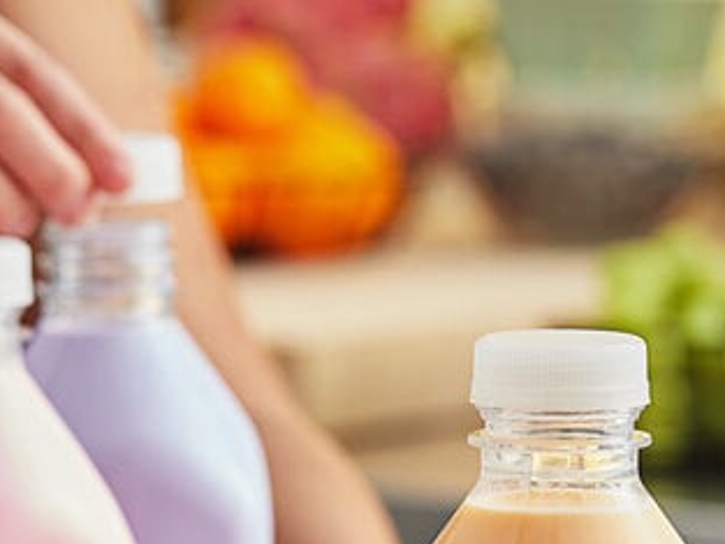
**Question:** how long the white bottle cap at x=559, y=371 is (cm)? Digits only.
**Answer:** 3.6

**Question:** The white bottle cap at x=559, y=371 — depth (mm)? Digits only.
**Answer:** 947

